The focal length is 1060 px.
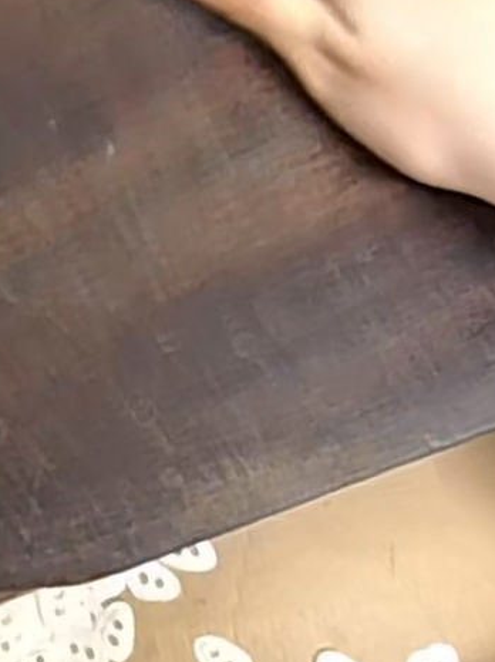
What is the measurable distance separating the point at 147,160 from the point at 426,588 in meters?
0.253

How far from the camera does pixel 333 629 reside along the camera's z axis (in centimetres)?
46.6

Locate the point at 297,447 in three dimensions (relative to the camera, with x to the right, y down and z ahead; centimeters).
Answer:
(1.4, 3.3, 30.0)

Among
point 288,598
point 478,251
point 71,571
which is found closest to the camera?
point 71,571

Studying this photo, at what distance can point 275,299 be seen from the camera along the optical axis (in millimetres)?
308

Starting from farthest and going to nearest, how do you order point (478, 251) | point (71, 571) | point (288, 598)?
1. point (288, 598)
2. point (478, 251)
3. point (71, 571)

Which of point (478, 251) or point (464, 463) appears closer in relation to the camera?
point (478, 251)

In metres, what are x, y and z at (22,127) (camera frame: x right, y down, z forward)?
(-0.067, -0.061, 0.314)

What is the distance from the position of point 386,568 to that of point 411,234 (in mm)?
205

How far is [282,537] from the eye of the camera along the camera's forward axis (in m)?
0.470

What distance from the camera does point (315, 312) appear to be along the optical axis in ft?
1.013

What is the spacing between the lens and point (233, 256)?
0.310 meters

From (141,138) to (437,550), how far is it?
25.1 cm

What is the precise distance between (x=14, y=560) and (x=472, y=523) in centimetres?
25.3

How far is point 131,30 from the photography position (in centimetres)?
32.4

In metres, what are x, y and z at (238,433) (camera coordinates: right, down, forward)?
(-0.003, 0.029, 0.300)

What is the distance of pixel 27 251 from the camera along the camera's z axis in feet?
1.001

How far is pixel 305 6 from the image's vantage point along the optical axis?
297 millimetres

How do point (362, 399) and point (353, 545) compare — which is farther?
point (353, 545)

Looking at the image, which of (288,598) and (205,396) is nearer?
(205,396)

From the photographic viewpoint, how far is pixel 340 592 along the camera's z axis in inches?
18.47

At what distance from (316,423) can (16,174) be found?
11.4 centimetres

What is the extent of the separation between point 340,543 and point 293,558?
0.86 inches
